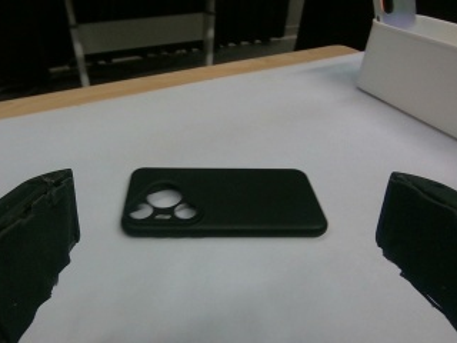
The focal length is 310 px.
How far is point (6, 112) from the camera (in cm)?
41.6
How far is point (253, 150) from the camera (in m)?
0.335
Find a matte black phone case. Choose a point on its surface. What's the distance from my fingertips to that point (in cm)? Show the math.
Where the fingertips would meet: pixel (225, 192), depth ~ 11.4 cm
Matte black phone case: pixel (247, 202), depth ~ 25.9 cm
Forward = object depth - fingertip depth = 25.9 - 11.4 = 14.5 cm
Right of the fingertips ~ 3.1 cm
Down from the fingertips ~ 1.8 cm
Straight-line distance = sqrt(forward**2 + right**2 + down**2) = sqrt(14.5**2 + 3.1**2 + 1.8**2) = 14.9 cm
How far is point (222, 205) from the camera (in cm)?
25.5
